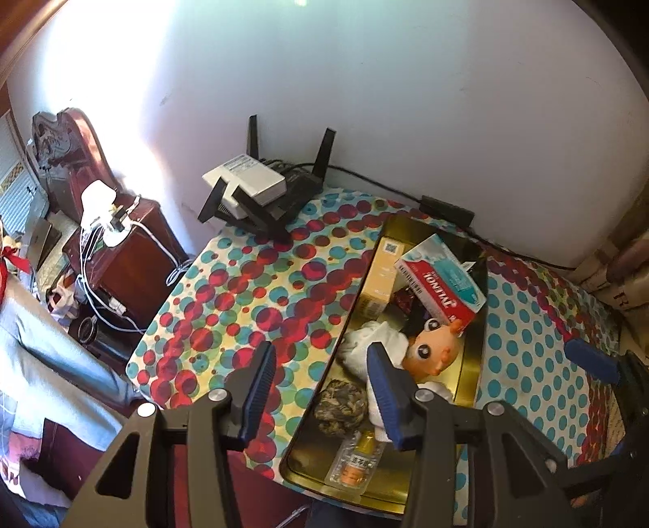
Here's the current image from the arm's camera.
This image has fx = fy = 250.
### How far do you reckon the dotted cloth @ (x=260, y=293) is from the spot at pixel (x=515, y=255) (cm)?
43.4 cm

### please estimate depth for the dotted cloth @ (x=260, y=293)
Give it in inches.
12.5 in

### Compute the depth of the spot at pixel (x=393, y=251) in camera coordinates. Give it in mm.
280 mm

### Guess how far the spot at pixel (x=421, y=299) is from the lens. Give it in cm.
25.4 cm

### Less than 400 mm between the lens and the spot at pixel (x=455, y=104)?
Yes

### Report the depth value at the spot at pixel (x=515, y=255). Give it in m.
0.346 m

